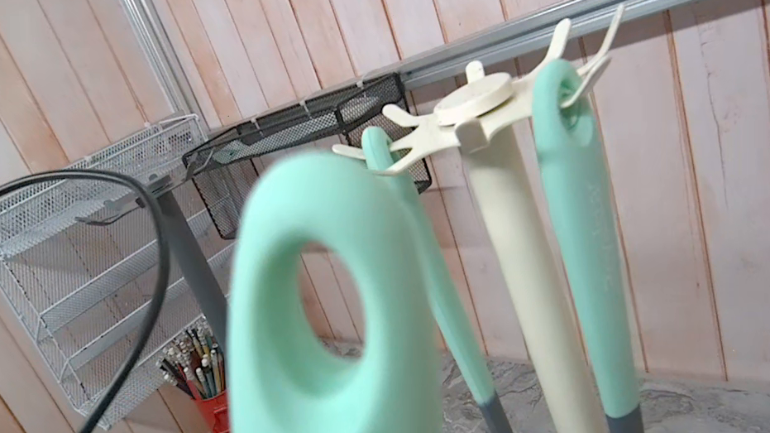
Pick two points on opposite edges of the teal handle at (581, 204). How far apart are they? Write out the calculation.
Physical span ~ 11.4 cm
Endpoints: (550, 62), (627, 412)
Span in the image = sqrt((627 - 550)**2 + (412 - 62)**2) = 358 px
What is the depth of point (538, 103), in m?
0.153
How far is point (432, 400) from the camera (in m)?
0.060
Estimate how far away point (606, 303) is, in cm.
17.5
